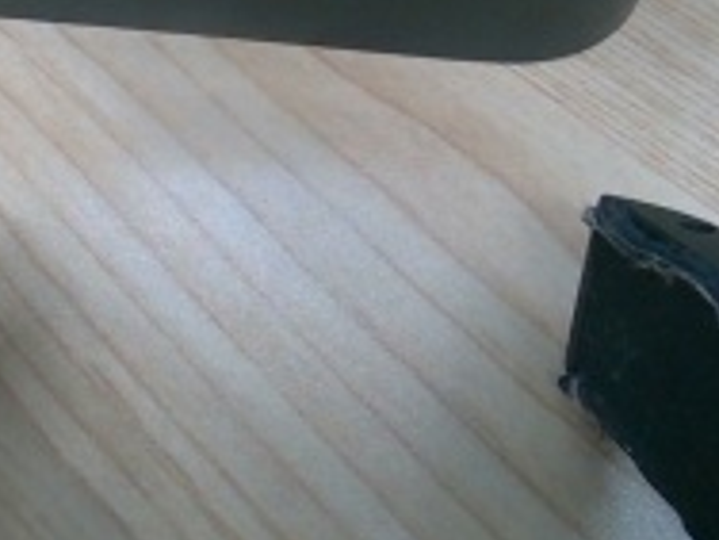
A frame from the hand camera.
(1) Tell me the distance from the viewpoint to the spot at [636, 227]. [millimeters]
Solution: Approximately 89 mm.
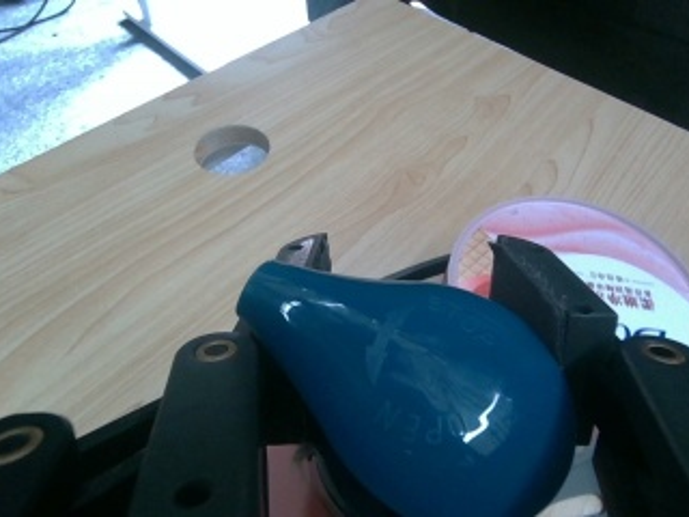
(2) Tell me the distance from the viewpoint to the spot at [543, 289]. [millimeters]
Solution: Approximately 84 mm.
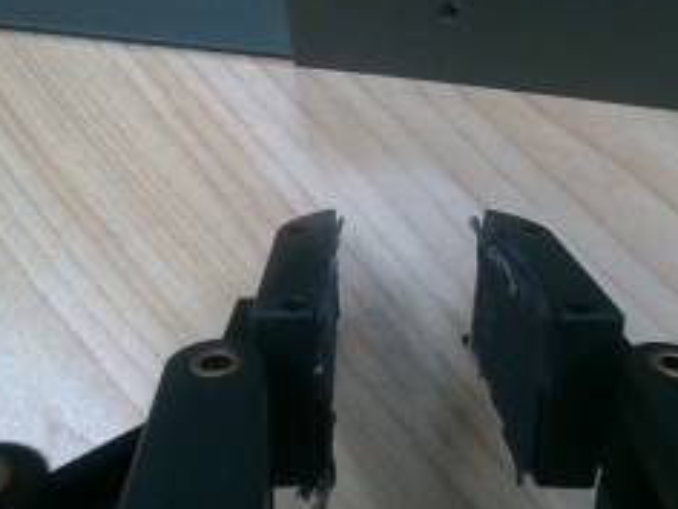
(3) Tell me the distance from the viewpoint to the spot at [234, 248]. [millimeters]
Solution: Approximately 122 mm.
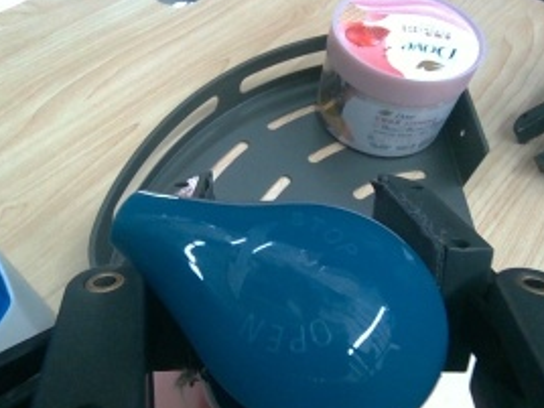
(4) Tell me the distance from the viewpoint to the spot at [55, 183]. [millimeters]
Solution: Approximately 276 mm.
